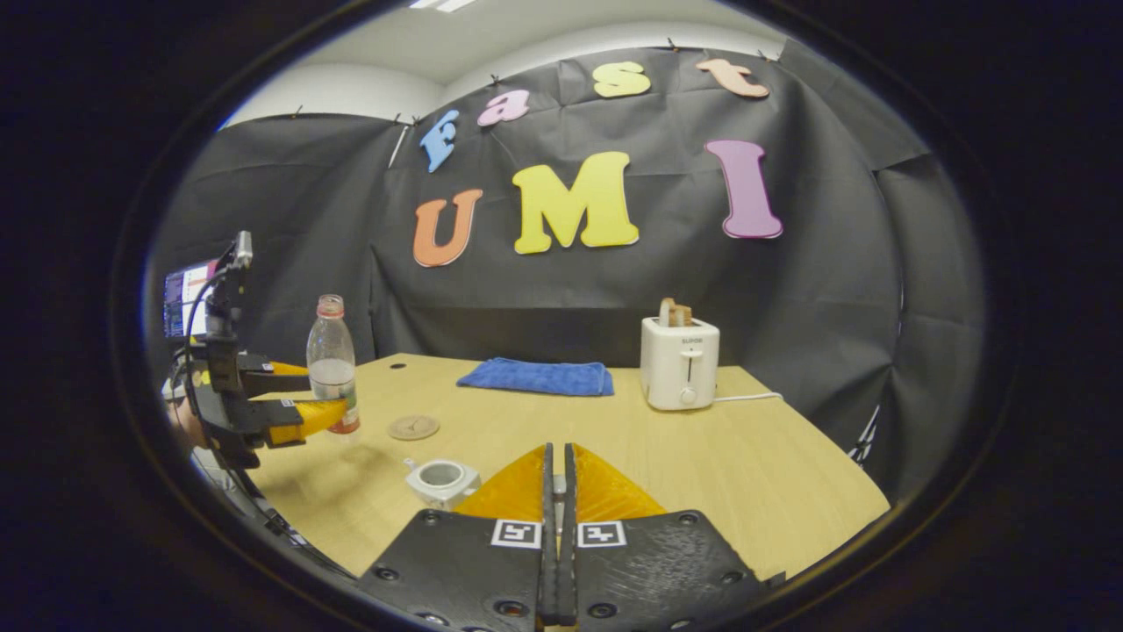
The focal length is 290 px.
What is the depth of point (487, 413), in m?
0.51
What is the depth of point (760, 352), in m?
0.61
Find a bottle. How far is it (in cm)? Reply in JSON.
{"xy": [329, 339], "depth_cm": 23.9}
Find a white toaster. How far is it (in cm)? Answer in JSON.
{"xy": [676, 348], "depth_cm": 44.9}
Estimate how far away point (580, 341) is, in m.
0.80
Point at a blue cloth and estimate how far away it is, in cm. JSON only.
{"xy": [501, 374], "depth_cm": 70.6}
